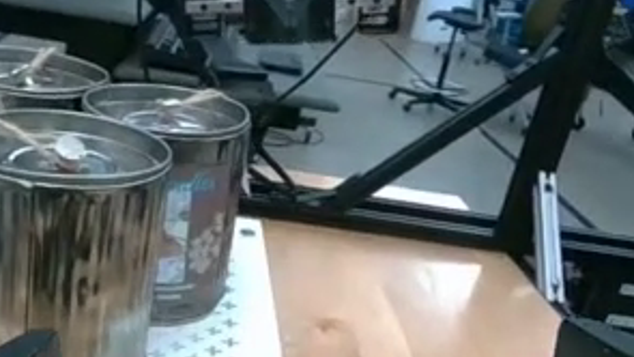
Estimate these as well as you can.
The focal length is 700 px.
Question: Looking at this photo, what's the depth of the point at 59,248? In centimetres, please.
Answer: 21.8

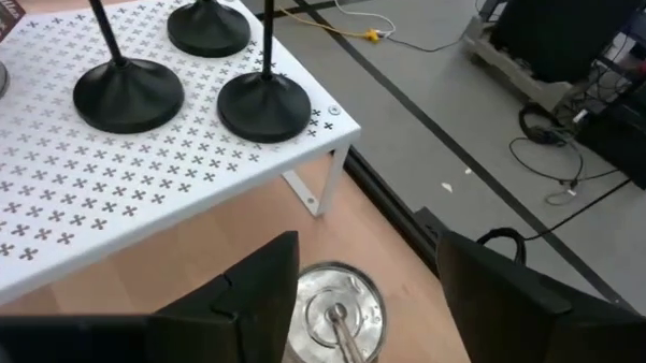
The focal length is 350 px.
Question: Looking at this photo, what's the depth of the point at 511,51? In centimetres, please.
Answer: 206.7

